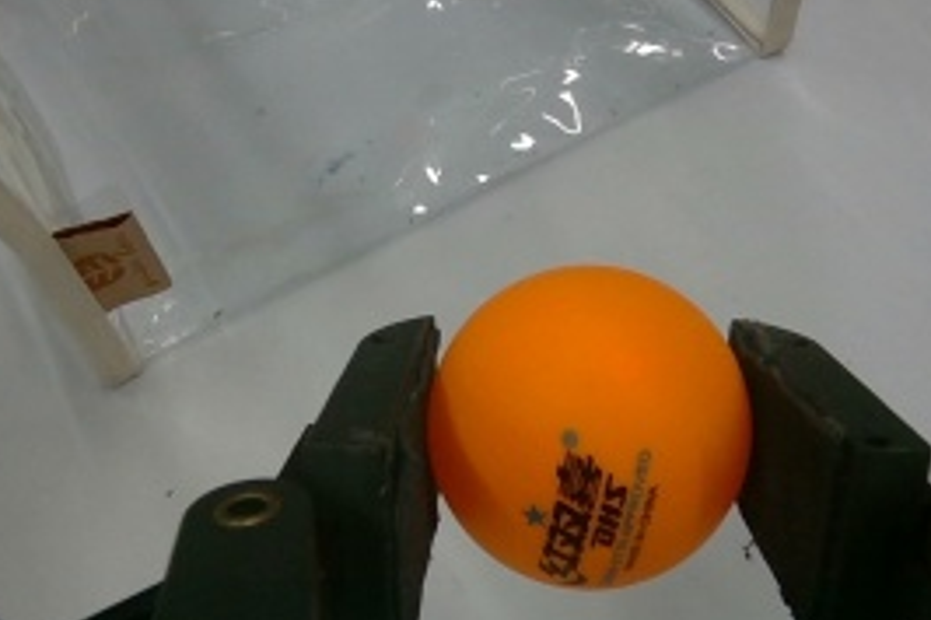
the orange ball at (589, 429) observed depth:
6.6 cm
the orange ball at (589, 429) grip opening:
3.3 cm
